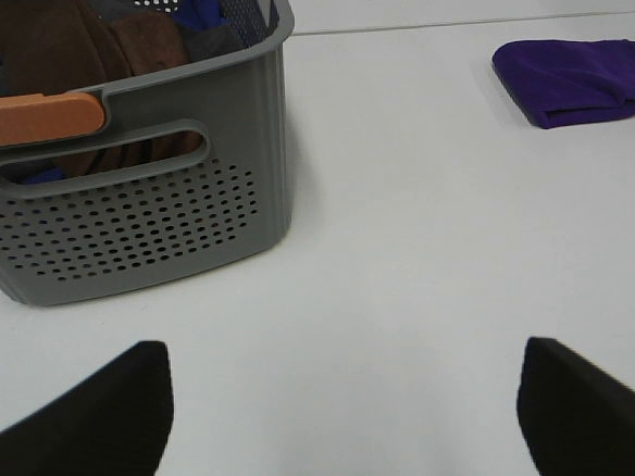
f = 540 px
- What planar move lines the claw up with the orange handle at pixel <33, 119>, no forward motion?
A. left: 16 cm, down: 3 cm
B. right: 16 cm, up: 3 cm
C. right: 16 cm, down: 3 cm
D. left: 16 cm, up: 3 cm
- D
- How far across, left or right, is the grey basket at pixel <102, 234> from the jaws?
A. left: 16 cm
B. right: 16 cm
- A
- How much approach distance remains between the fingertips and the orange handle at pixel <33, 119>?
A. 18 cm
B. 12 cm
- A
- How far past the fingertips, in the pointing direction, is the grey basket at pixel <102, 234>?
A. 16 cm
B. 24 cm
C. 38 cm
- B
